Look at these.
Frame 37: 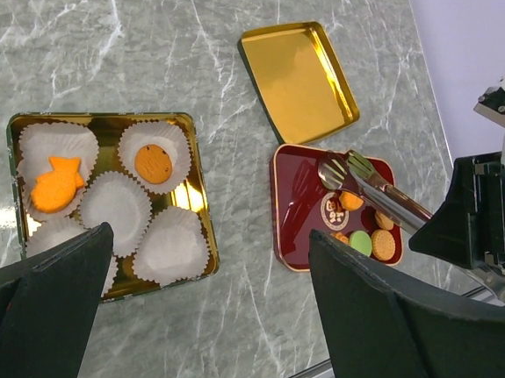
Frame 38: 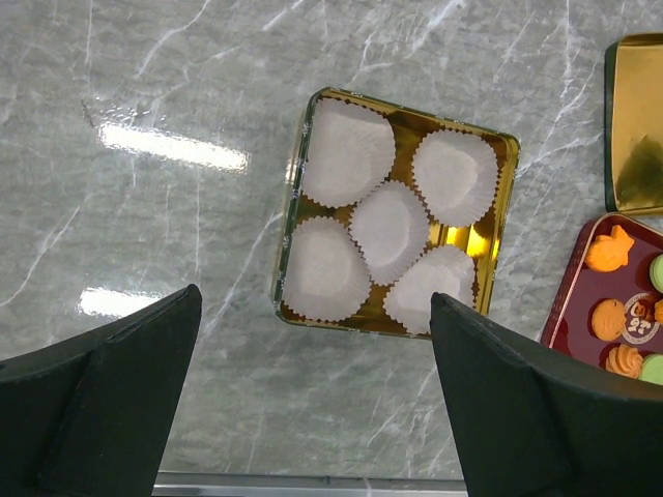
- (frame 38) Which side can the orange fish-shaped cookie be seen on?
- Right
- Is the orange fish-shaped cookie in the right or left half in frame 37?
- Left
